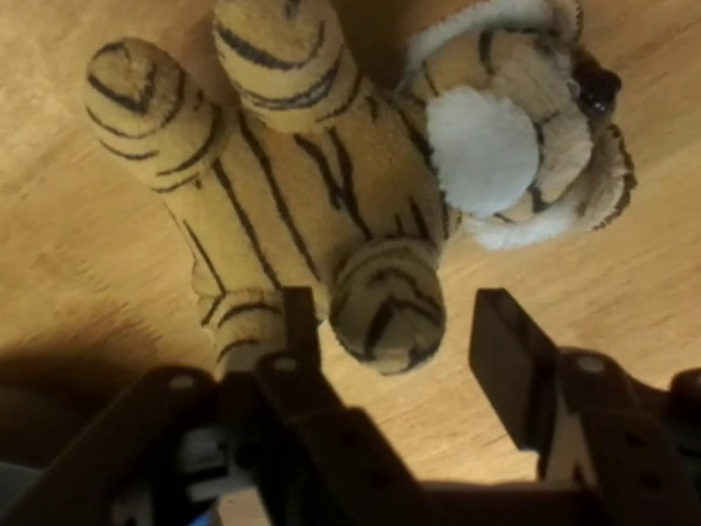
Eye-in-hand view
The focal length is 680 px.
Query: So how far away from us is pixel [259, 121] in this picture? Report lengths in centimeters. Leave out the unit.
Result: 17.4
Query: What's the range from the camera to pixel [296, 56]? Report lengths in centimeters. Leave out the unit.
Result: 14.9
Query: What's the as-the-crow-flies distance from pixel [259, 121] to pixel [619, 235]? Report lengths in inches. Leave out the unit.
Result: 5.5
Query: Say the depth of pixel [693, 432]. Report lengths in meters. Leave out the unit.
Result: 0.123
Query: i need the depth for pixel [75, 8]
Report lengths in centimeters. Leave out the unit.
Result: 20.0
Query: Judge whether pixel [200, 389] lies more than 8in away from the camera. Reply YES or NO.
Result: NO
